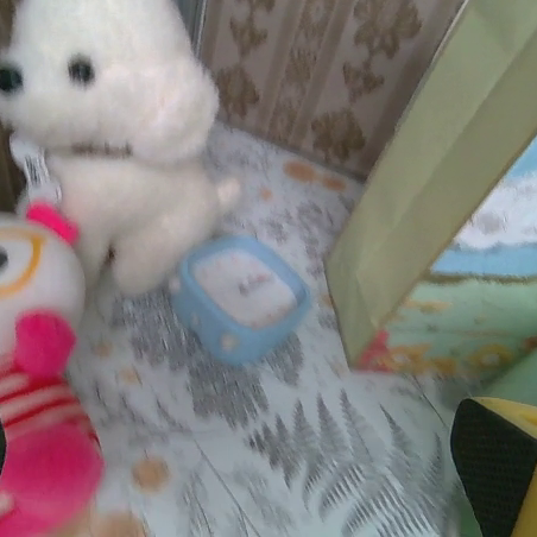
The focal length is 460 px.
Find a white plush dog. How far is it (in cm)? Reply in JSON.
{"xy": [101, 122], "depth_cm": 27.3}
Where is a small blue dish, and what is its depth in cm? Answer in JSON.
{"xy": [240, 298], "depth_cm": 34.9}
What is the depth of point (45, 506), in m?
0.216
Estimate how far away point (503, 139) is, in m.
0.225
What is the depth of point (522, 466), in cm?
7.4
